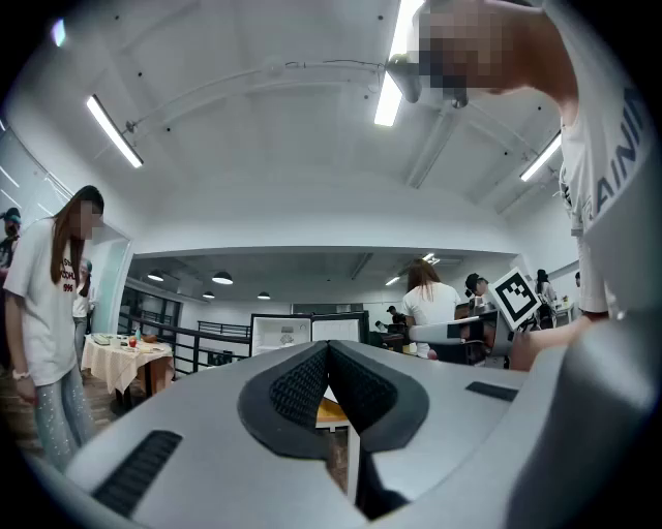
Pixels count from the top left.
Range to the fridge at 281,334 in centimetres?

It's 111 cm away.

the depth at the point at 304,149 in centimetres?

Looks like 227 cm.

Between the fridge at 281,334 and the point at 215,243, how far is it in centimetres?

It's about 182 cm.

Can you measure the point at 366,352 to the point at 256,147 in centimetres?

Straight line: 316 cm.

